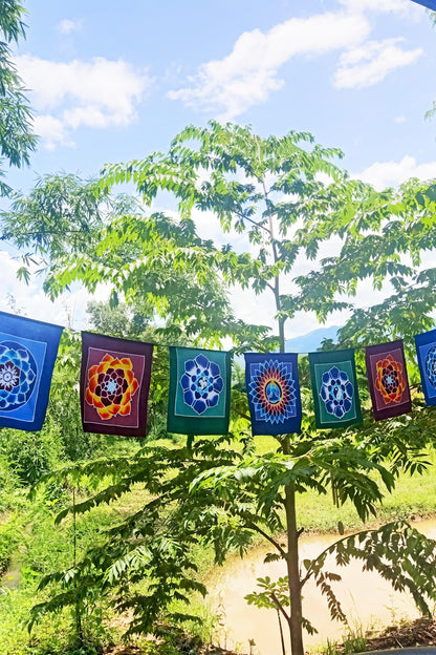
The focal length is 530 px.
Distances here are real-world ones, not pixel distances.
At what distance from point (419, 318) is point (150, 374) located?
2152 millimetres

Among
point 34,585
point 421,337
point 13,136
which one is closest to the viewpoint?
point 421,337

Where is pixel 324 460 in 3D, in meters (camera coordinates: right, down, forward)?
(0.61, 0.76, 3.04)

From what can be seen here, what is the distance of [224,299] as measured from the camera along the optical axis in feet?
14.0

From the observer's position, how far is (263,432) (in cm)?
397

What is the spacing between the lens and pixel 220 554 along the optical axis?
360 cm

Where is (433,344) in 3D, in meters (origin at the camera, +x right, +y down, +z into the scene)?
(1.69, 0.14, 4.15)

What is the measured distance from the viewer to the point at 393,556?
3.30 meters

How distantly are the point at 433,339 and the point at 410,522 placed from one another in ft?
18.4

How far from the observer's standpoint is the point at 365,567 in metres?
3.50

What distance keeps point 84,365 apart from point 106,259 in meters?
1.39

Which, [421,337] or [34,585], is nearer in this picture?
[421,337]

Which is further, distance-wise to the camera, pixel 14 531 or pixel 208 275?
pixel 14 531

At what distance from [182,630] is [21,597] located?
170cm

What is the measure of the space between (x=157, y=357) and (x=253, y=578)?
14.9 feet

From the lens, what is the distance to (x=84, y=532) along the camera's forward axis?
6.85 m

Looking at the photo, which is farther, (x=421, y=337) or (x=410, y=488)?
(x=410, y=488)

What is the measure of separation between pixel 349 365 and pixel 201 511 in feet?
5.63

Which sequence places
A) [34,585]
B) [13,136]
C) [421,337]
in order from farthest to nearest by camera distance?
[13,136]
[34,585]
[421,337]

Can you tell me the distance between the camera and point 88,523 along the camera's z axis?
7.14m

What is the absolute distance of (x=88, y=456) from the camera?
1167cm

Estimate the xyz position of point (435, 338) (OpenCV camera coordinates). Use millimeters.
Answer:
(1699, 86, 4137)

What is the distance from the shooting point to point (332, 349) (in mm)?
4473
